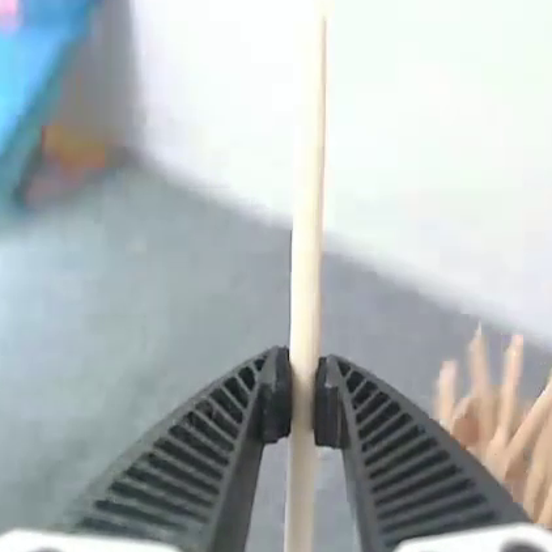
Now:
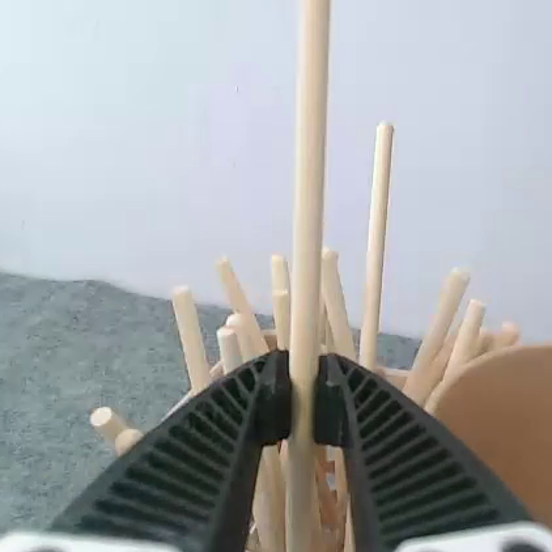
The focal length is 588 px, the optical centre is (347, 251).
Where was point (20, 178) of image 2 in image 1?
[253, 115]
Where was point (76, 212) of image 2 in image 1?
[293, 154]
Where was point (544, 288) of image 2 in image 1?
out of view
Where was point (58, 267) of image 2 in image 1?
[265, 194]
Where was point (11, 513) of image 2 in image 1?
hidden
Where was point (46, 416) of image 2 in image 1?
[256, 332]
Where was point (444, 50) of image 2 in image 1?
out of view
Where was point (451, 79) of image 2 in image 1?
out of view
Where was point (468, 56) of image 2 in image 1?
out of view
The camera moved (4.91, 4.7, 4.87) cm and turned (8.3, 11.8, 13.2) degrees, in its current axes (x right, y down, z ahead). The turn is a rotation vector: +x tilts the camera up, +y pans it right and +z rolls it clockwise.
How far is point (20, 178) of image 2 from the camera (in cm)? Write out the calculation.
In image 1: (253, 115)
Lens distortion: small
With the camera's turn undone = (253, 115) rotated by (-8.3, -11.8, -13.2) degrees = (106, 237)
Parallax in x = 106 − 20 = 86 px
Pixels from centre = 106 − 347 = -241 px
Depth = (focal length × move right − pixels from centre × move ahead) ÷ parallax = (588 × 4.91 − (-241) × 4.87) ÷ 86 = (2887.08 − (-1173.67)) ÷ 86 = 4060.75 ÷ 86 = 47.2 cm
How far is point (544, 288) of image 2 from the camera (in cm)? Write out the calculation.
In image 1: out of view, so can't triangulate
Depth by eye ≈ 43.6 cm
